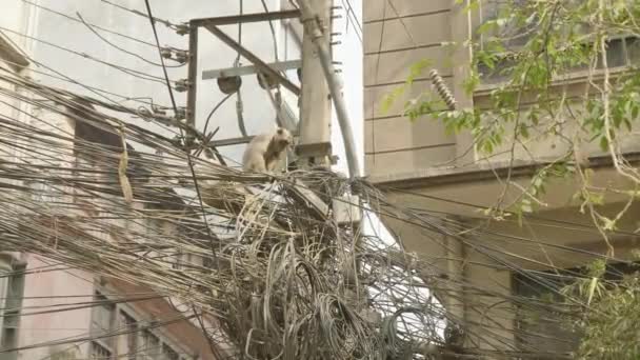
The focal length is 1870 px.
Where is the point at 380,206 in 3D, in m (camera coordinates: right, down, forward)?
(0.37, 0.16, 11.34)

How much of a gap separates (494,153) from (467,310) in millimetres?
2857

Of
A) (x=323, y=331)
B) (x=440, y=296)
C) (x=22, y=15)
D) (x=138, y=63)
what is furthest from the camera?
(x=138, y=63)

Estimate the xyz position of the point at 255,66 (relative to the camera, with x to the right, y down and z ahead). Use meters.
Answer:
(-0.51, -0.89, 14.65)

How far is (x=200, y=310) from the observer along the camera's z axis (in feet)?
33.9

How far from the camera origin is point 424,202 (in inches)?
582

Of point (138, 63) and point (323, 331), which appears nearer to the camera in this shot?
point (323, 331)

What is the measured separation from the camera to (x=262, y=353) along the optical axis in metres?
9.75

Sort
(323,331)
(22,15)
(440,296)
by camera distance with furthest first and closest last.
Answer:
(22,15) → (440,296) → (323,331)

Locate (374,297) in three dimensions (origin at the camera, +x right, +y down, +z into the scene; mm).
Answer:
(320, 692, 11001)

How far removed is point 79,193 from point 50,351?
6594 mm

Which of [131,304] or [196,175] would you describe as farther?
[131,304]

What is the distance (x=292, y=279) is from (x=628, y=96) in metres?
2.44

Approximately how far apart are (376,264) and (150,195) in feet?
5.13

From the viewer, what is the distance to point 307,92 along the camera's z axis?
11949mm

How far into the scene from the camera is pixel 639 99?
10987 millimetres

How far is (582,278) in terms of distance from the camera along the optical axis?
11345 mm

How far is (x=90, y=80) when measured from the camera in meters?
23.1

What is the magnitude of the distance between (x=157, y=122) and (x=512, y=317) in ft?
8.89

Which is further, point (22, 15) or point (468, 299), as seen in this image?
point (22, 15)

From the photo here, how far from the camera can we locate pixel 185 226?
10.6 metres

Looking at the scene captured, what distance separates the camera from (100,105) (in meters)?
9.81

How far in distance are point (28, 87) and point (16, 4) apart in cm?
935
